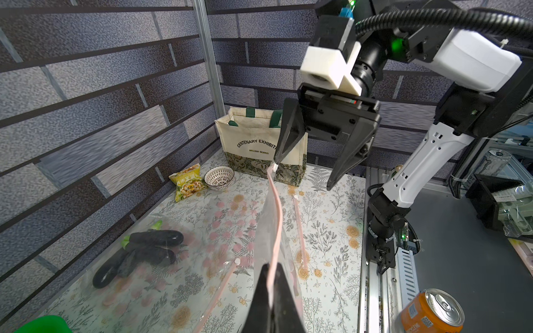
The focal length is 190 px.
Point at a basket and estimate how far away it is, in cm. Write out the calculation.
Location: (219, 178)
Opposite edges: (204, 178), (234, 178)
Span in pixels = 234 − 204 = 30 px
True span ≈ 11.4 cm
Depth = focal length × true span ÷ span in pixels = 190 × 11.4 ÷ 30 = 72.2 cm
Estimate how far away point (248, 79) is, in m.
0.825
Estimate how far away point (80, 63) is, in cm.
46.7
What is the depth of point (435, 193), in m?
0.683
